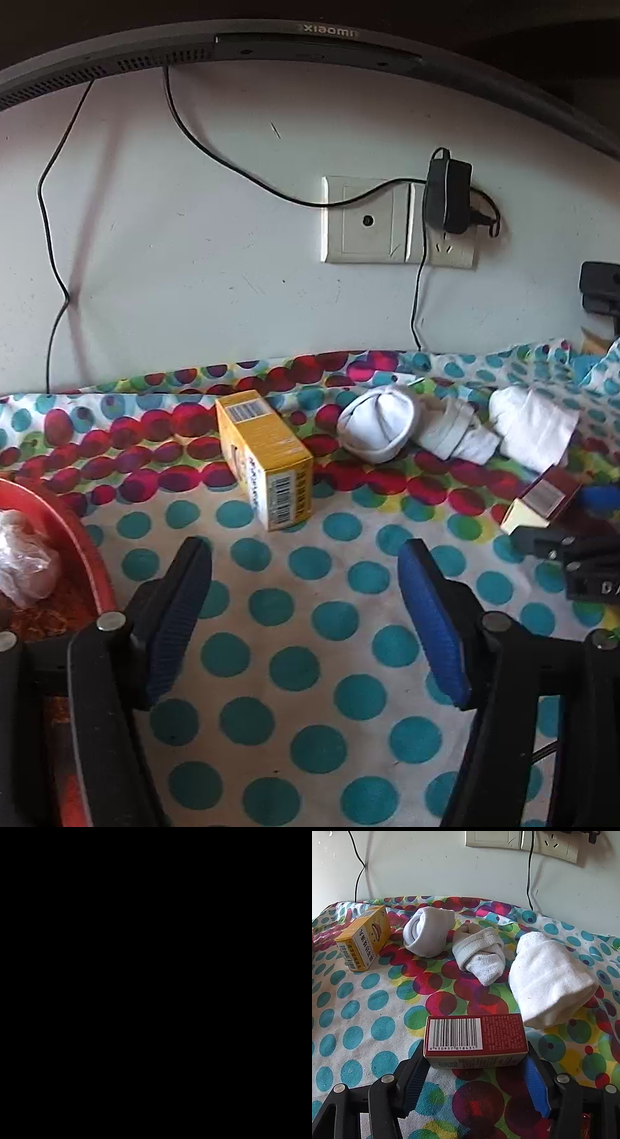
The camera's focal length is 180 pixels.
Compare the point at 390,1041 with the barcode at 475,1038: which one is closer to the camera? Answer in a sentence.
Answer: Between the point at 390,1041 and the barcode at 475,1038, the one that comes first in depth is the barcode at 475,1038.
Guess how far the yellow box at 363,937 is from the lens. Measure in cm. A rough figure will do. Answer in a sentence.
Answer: The yellow box at 363,937 has a depth from the camera of 18 cm.
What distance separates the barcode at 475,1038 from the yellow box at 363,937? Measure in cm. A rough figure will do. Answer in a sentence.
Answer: The real-world distance between the barcode at 475,1038 and the yellow box at 363,937 is approximately 17 cm.
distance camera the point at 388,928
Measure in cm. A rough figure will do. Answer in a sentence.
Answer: Looking through the camera, the point at 388,928 is about 24 cm away.
